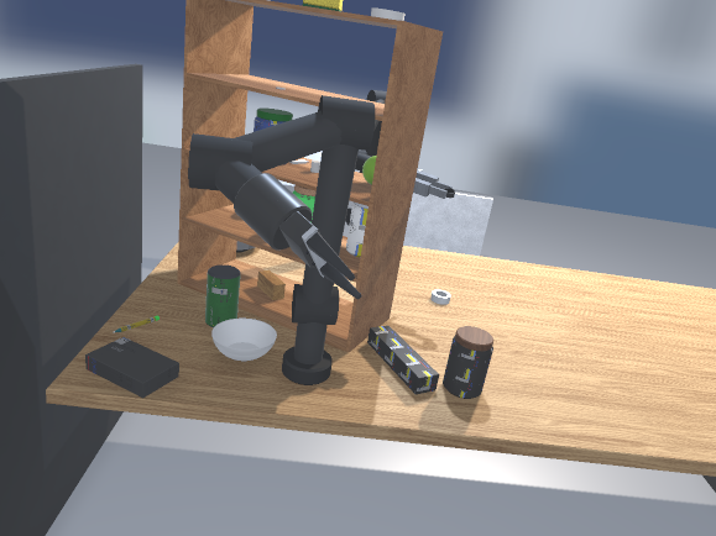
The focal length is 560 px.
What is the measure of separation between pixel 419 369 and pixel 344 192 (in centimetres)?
39.7

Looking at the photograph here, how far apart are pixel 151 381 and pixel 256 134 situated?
463mm

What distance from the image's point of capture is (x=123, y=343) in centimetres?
102.4

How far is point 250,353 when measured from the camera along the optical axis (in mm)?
1044

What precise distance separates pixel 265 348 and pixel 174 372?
0.16 m

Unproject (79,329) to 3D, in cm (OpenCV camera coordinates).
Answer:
(-71.8, 15.8, 147.0)

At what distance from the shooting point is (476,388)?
105.7cm

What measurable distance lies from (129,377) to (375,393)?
1.403ft

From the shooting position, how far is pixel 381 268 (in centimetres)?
118.4

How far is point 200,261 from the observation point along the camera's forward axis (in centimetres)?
138.5

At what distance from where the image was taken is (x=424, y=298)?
4.828 ft

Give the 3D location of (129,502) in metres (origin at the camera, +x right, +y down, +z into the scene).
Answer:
(-0.630, 0.647, 1.571)

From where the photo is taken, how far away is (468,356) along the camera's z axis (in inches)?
40.51

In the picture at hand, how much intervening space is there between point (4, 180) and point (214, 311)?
0.45 metres

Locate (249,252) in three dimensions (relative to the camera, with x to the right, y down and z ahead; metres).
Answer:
(-0.306, -0.044, 1.587)

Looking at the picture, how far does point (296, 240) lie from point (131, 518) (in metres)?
1.24

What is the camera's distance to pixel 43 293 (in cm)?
125.8

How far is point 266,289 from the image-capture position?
1.34 meters
